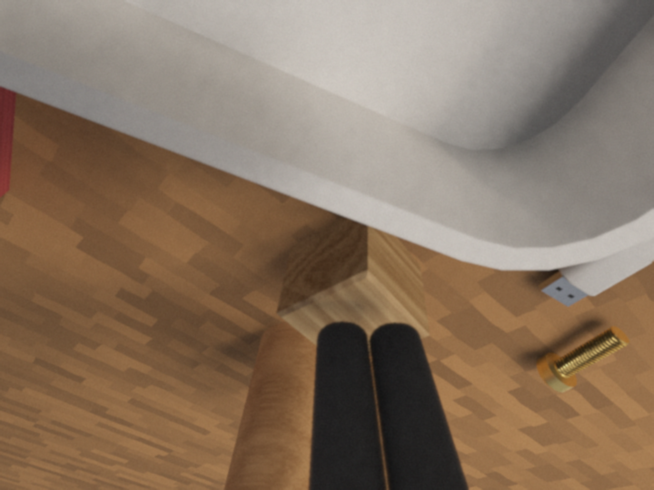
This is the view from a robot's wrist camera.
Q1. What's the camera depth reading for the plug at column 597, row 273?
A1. Around 125mm.

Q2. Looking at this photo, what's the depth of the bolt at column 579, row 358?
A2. Around 154mm.

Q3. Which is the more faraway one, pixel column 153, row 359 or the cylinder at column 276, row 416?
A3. Pixel column 153, row 359.

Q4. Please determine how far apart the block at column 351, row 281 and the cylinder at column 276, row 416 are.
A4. Around 65mm.

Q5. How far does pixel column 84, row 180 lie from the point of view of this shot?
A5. Around 129mm.

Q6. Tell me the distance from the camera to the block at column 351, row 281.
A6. Around 104mm.

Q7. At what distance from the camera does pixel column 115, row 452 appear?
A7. Around 286mm.

